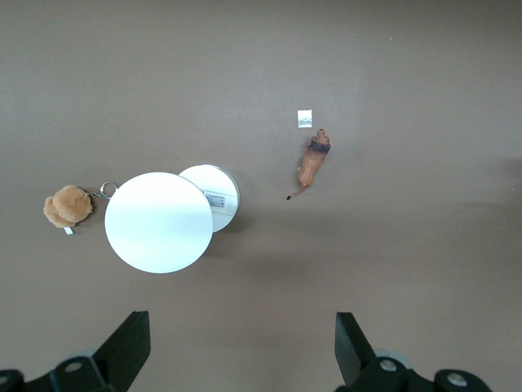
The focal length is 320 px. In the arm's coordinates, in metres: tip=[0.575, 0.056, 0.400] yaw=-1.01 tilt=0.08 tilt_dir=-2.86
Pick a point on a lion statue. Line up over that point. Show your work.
Lion statue: at (312, 160)
Going straight down, the gripper lands at: (262, 197)
Offset right in the picture ≈ 0.083 m
Offset up in the picture ≈ 0.066 m
Picture right, in the arm's axes = (cos(yaw), sin(yaw)) = (cos(-1.01), sin(-1.01)) = (0.532, -0.847)
Picture up, in the arm's axes = (-sin(yaw), cos(yaw)) = (0.847, 0.532)
Move = offset right * picture right + offset up * picture up = 0.083 * (0.532, -0.847) + 0.066 * (0.847, 0.532) = (0.100, -0.035) m
Target = tip + move = (0.575, 0.056) + (0.100, -0.035) = (0.675, 0.021) m
Length of the move = sqrt(0.100^2 + (-0.035)^2) = 0.106 m
Lined up already (within 0.02 m)? 0.106 >= 0.02, so no
